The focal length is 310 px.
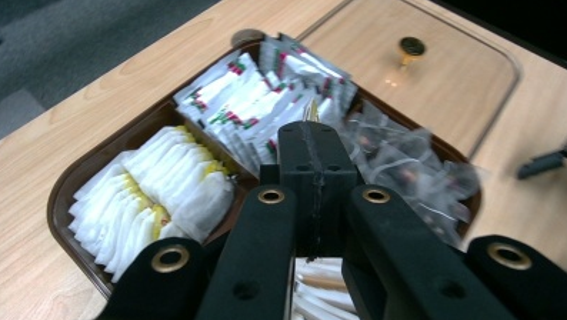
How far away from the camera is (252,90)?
286mm

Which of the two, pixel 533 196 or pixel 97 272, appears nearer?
pixel 97 272

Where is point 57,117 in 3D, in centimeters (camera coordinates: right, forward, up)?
(-23.7, 32.2, 4.4)

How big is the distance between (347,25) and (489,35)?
7.82 inches

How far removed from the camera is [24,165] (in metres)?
0.295

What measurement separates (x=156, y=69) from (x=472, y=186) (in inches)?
13.62

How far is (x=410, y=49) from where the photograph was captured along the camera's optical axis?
0.357 meters

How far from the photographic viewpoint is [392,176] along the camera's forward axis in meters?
0.246

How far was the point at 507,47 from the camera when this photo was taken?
41.6 cm

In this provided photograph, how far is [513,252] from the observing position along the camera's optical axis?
61mm

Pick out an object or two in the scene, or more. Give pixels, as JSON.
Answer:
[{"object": "small packet", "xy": [310, 112]}]

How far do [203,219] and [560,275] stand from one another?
23.4 centimetres

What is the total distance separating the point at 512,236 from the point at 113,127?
40.9 centimetres

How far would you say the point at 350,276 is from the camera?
8.2 cm

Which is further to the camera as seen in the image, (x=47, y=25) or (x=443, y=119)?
(x=47, y=25)

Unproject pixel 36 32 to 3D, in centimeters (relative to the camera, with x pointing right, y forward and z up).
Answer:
(-99.9, 123.4, 51.7)

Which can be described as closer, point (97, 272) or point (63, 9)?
point (97, 272)

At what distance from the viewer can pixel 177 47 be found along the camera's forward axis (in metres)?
0.380
